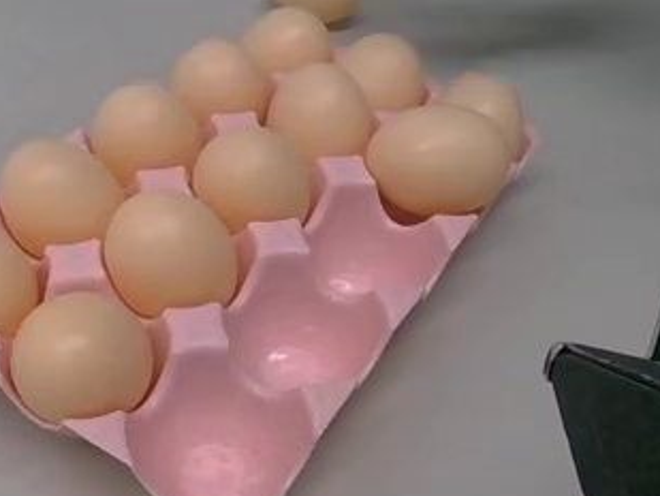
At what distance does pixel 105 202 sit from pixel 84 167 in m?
0.013

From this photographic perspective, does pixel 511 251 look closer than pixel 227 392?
No

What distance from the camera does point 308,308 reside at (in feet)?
0.866

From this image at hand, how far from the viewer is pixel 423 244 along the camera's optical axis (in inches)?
11.28

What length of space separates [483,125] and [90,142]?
13.3 centimetres

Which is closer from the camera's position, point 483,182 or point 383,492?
point 383,492

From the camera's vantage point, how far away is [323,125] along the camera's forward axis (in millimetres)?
306

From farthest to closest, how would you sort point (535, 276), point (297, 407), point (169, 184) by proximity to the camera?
point (535, 276), point (169, 184), point (297, 407)

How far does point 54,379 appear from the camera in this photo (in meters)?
0.202

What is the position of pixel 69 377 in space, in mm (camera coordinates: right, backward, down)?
(-65, -203, 32)

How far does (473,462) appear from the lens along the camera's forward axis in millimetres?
251

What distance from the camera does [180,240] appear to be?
0.240 meters

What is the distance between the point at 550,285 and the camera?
0.322 metres

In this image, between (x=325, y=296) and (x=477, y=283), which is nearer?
(x=325, y=296)

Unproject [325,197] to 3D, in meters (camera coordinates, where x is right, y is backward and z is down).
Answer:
(-0.002, -0.288, -0.016)

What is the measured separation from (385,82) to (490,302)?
96 mm

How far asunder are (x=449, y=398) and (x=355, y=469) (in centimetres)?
4.4

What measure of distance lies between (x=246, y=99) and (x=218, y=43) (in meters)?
0.026

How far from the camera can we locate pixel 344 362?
25.4 centimetres

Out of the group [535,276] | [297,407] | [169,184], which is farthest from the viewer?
[535,276]

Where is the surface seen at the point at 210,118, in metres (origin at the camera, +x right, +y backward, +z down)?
(-0.044, -0.310, -0.047)

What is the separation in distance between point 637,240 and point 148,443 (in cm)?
22.1

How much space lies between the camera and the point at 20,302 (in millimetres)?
228
